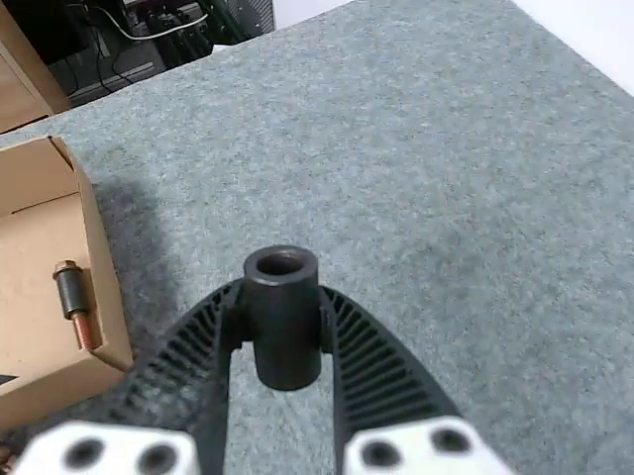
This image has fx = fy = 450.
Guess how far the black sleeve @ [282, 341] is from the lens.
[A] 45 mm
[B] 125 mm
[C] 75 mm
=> B
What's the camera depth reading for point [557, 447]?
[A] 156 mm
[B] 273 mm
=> B
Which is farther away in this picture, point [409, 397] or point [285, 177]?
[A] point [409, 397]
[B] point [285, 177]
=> B
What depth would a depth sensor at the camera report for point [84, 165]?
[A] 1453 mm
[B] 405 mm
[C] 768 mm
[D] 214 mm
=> B
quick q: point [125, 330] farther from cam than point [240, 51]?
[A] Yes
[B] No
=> B
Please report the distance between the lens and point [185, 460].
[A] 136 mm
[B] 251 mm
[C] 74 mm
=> C
